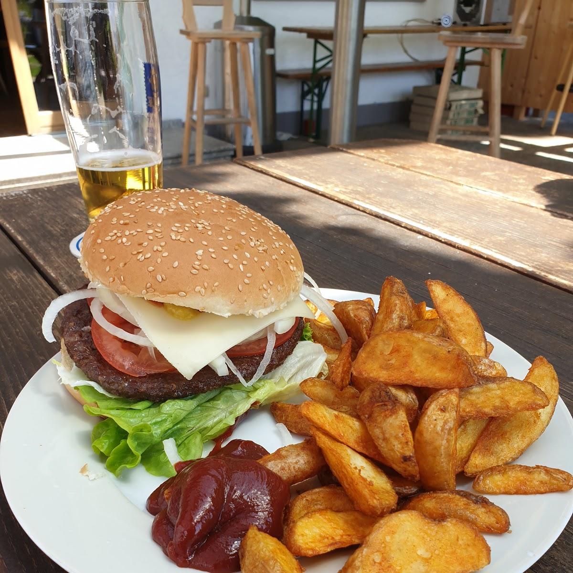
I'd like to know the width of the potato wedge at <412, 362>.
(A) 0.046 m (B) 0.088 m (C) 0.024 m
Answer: C
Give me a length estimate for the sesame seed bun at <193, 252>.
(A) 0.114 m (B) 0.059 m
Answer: A
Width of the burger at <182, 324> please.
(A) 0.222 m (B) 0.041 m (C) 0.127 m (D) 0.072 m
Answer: C
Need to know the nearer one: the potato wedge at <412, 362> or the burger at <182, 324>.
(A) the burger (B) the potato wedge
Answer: B
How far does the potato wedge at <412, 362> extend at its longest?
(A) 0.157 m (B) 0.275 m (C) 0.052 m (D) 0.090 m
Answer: C
